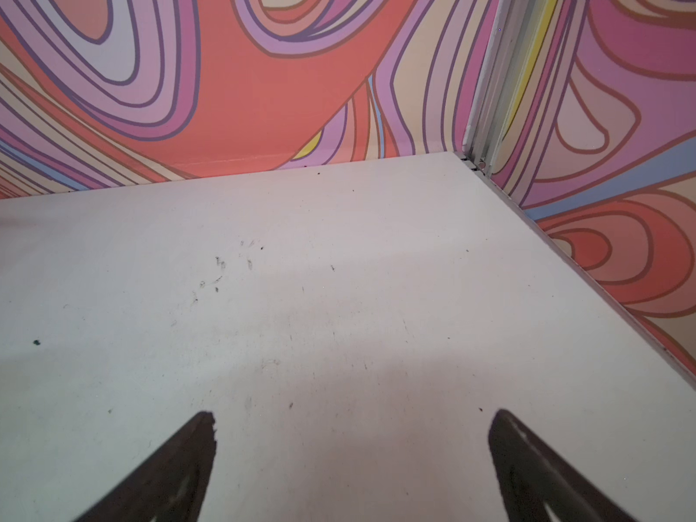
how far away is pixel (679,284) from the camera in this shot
236 mm
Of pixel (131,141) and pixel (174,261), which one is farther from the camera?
Pixel (131,141)
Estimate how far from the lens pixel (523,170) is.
385 mm
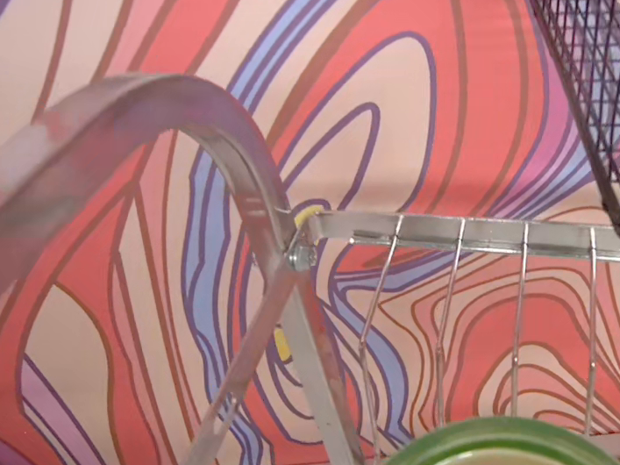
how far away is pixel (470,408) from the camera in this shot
482 mm
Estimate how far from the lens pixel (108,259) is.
424 mm
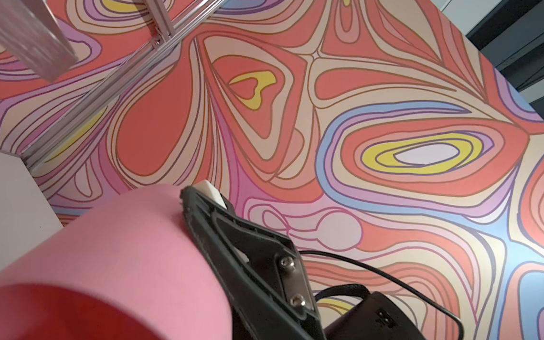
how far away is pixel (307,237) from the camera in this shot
714 mm
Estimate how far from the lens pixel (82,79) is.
686 mm
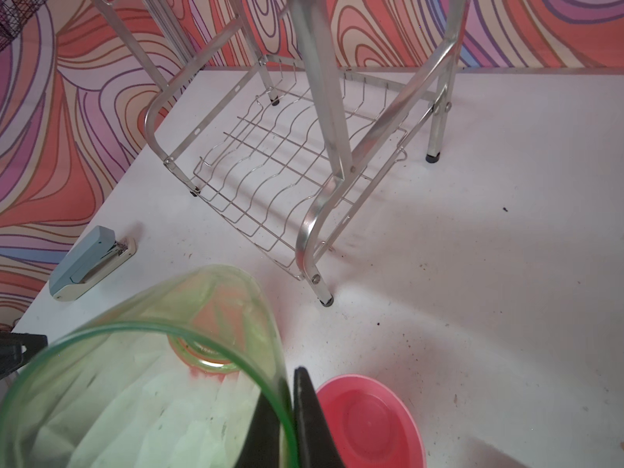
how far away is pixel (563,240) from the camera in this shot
297 mm
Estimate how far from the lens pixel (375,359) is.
287 mm
